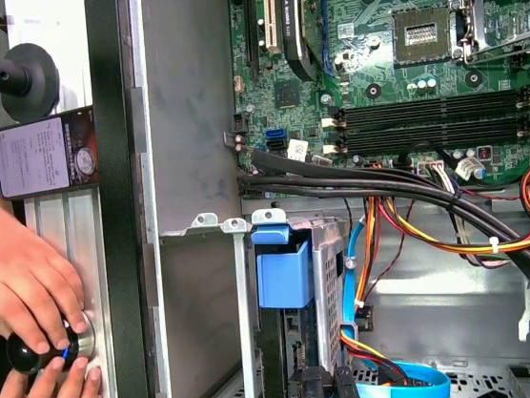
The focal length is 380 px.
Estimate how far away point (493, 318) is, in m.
0.305
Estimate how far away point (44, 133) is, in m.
0.394
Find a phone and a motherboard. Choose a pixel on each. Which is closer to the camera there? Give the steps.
Phone: pixel (48, 155), depth ≈ 39.4 cm
Motherboard: pixel (346, 83), depth ≈ 30.6 cm
Depths: 30.6 < 39.4
Closer to the camera: motherboard
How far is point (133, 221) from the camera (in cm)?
18.2
